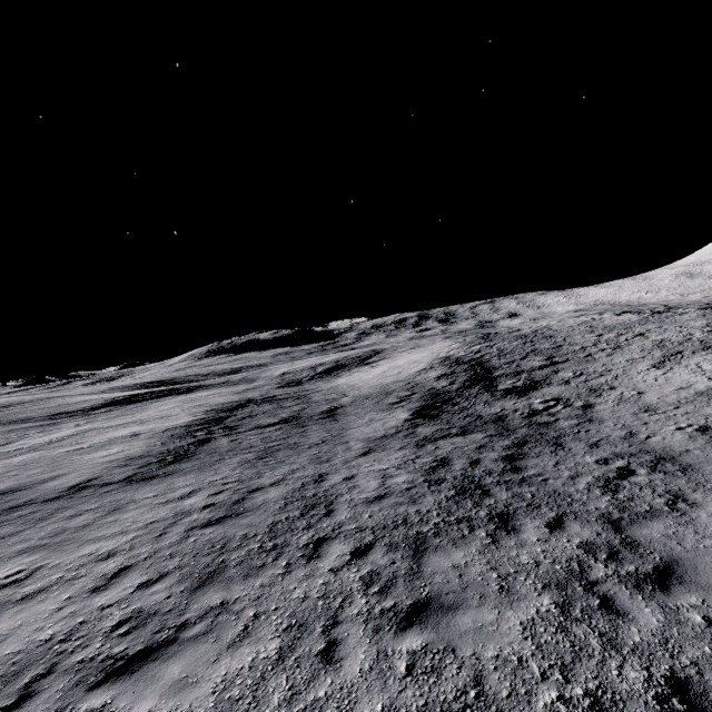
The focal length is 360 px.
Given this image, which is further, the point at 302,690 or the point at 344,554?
the point at 344,554

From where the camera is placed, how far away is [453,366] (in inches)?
1164

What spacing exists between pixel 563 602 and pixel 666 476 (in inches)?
246

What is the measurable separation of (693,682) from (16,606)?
34.7 ft

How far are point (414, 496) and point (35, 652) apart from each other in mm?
7686

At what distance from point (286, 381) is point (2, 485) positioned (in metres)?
27.5

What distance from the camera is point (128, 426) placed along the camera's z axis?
76.1 ft

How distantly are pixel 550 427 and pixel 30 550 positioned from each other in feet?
55.8

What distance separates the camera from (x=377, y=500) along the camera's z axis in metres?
9.48

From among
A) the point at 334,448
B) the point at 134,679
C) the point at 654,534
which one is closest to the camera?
the point at 134,679

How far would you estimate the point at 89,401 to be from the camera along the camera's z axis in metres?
40.0

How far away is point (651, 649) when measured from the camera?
450 centimetres

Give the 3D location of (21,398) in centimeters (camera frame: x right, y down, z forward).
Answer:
(-5209, 667, 5547)

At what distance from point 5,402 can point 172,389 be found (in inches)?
1099

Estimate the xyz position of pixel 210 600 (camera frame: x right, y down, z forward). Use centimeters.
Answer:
(-255, 428, 625)

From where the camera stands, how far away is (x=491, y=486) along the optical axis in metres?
9.69

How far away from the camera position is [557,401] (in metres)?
17.8

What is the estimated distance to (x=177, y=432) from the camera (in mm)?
19984

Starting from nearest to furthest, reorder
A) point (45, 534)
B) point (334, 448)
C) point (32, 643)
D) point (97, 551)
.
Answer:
point (32, 643) → point (97, 551) → point (45, 534) → point (334, 448)

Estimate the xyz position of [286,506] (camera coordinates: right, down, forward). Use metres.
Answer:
(-1.88, 4.07, 9.61)

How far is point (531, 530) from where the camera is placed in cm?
742

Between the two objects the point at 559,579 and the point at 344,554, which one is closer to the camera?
the point at 559,579

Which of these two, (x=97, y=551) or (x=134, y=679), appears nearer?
(x=134, y=679)
